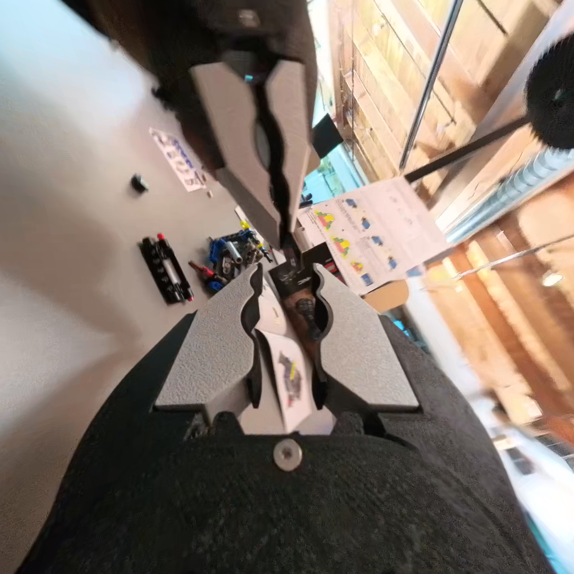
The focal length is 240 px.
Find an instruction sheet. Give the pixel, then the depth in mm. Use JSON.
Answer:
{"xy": [372, 236], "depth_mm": 669}

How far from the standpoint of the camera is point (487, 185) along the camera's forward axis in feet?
9.31

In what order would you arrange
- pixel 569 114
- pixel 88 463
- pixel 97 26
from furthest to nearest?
pixel 569 114 > pixel 97 26 > pixel 88 463

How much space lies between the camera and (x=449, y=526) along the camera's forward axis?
0.04 m

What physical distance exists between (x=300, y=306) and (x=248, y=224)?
0.736ft

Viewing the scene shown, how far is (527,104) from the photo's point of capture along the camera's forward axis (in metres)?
1.01

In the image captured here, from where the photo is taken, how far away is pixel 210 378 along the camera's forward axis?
6.9cm

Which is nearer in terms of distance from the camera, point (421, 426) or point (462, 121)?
point (421, 426)

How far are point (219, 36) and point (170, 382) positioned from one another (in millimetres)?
146

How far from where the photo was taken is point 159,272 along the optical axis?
0.19 meters

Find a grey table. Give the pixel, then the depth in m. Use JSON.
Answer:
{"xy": [62, 217], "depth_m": 0.141}

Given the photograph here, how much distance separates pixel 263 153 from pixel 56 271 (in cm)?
13.6

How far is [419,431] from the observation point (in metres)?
0.06

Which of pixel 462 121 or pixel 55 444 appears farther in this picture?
pixel 462 121

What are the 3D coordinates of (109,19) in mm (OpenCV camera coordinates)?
(-81, -123, 110)

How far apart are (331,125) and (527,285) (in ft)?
12.96

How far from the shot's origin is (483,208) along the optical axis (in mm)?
2762

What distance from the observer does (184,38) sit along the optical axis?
0.334 ft

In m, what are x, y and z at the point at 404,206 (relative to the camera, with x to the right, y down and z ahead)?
(0.364, -0.250, 0.744)
